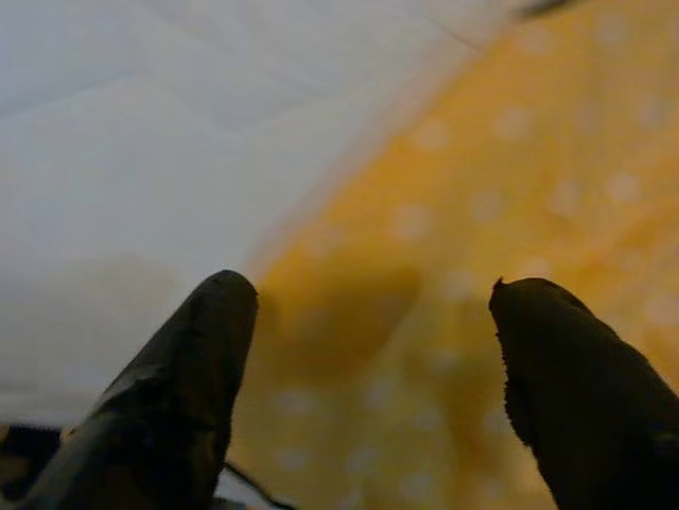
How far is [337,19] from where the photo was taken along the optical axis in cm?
14.4

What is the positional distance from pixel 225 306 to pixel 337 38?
104 millimetres

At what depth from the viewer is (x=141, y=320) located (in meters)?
0.128

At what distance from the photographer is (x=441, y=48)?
14.5 centimetres

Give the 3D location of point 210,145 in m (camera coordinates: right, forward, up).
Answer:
(-0.041, 0.134, 0.033)

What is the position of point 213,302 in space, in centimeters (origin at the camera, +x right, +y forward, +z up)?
(-2.5, 8.4, -1.0)

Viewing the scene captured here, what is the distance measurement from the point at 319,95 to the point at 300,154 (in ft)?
0.071

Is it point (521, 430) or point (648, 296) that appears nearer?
point (521, 430)

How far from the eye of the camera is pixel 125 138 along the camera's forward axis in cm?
13.0

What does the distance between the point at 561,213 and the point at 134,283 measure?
0.448ft

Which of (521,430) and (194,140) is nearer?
(521,430)

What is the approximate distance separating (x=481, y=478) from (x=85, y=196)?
147mm

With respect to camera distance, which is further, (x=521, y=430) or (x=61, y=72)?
(x=61, y=72)

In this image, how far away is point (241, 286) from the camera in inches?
3.79

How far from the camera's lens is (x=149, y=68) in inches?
5.24

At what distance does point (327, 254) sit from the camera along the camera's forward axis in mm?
138

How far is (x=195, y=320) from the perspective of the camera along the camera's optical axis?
77 mm

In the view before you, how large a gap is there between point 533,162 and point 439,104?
0.116 ft

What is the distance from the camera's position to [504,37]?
0.476 feet

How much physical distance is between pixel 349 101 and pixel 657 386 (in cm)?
11.3

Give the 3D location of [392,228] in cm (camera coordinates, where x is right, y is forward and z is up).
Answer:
(1.6, 12.6, 0.6)
